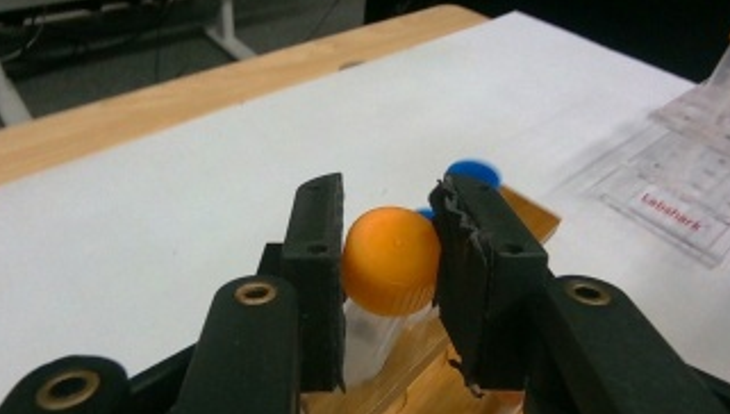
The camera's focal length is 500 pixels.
- Distance of the surface at column 399, row 92 from the lens in cm?
= 43.5
- How far does the camera sit from the surface at column 235, row 110 in cm?
= 38.5
- If I'm looking through this camera, how far away is the surface at column 369, row 3 in cm?
= 153.0
